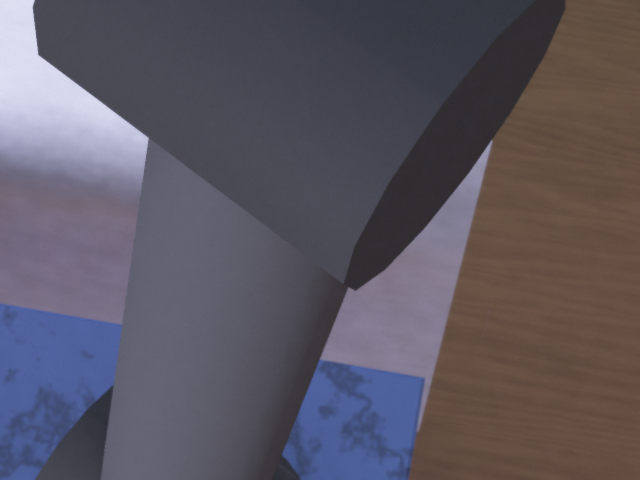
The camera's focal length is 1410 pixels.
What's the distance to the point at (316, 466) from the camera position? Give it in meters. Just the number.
0.805
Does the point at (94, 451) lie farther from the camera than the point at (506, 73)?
Yes
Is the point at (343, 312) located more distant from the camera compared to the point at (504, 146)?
No
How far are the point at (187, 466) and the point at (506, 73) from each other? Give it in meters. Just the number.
0.228
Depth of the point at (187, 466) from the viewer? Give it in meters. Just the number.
0.522
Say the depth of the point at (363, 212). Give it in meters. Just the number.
0.327
